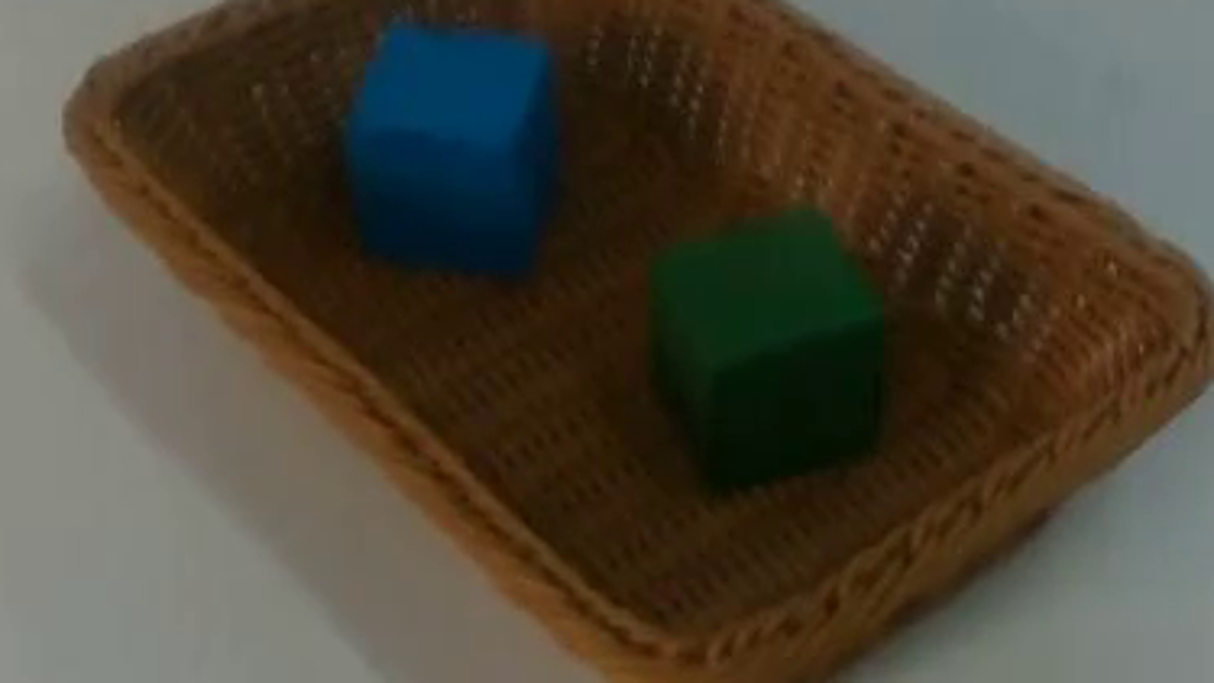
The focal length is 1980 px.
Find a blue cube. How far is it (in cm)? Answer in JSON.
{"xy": [448, 134], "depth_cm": 55.3}
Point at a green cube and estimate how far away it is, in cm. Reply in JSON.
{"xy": [765, 305], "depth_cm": 50.5}
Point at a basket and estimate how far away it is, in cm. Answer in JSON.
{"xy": [1053, 335], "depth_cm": 53.4}
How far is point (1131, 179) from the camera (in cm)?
62.7
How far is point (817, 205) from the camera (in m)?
0.585
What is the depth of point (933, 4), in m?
0.692
